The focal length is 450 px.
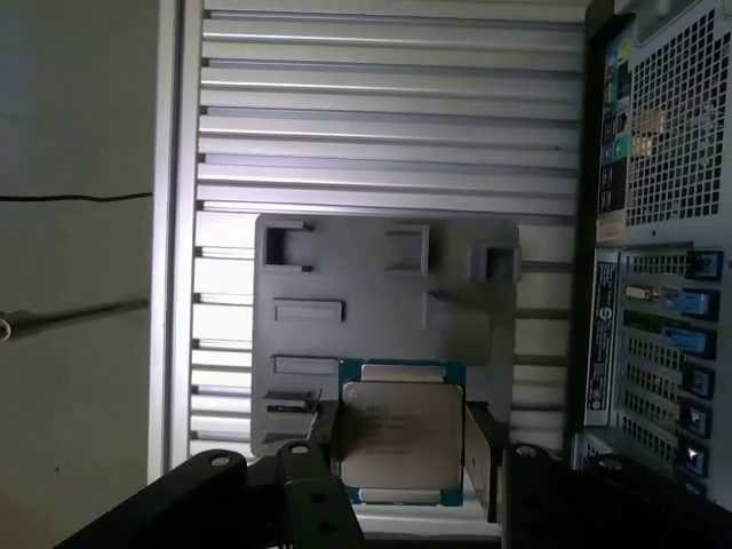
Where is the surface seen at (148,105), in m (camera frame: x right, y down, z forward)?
(-0.596, -0.474, 1.218)

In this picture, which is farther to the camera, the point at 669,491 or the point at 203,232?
the point at 203,232

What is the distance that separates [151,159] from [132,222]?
180mm

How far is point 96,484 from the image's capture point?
1262 millimetres

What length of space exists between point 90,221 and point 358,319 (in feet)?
3.79

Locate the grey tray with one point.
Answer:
[343, 275]

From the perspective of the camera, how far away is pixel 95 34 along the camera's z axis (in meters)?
1.22

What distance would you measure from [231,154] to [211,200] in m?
0.04

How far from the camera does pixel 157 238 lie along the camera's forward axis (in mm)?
384

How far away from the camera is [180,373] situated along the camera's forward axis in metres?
0.39

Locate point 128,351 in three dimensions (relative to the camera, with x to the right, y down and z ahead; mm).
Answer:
(-659, 198, 1240)

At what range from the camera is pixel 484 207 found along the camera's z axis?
0.38 m

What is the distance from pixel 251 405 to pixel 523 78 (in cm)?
35.9

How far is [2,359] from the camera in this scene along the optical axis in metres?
1.25

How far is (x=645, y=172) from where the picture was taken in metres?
0.29

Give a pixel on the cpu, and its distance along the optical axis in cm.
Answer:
(403,421), 15.8 cm

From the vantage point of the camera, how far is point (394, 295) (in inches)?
14.79

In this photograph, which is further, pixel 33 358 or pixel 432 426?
pixel 33 358

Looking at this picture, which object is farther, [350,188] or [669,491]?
[350,188]
